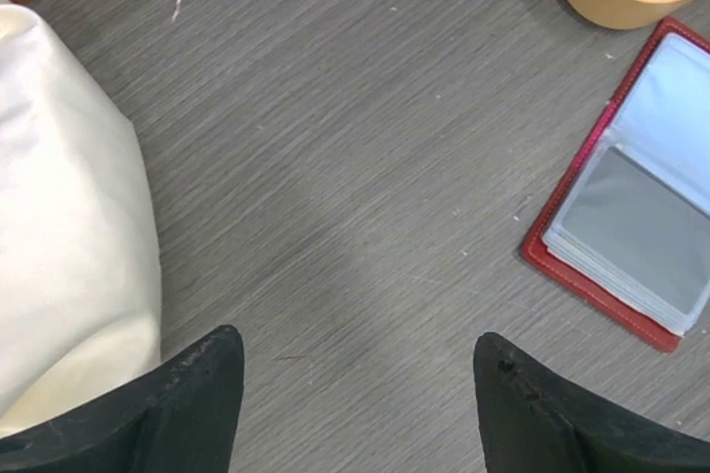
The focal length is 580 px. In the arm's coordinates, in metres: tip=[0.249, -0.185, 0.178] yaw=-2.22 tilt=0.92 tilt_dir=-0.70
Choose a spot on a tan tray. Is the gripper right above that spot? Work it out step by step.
Tan tray: pixel (620, 10)
Spot straight below the gripper: (341, 314)
Gap right in the picture ~ 0.138 m
Gap up in the picture ~ 0.154 m
Picture right, in the arm's axes = (cos(yaw), sin(yaw)) = (cos(-2.22), sin(-2.22)) = (-0.605, -0.797)
Picture up, in the arm's axes = (-sin(yaw), cos(yaw)) = (0.797, -0.605)
Move = gap right * picture right + gap up * picture up = 0.138 * (-0.605, -0.797) + 0.154 * (0.797, -0.605) = (0.039, -0.203) m
New position = tip + move = (0.249, -0.185) + (0.039, -0.203) = (0.288, -0.388) m
Length of the move = sqrt(0.039**2 + (-0.203)**2) = 0.207 m
Lined up (within 0.02 m)? 0.207 >= 0.02, so no
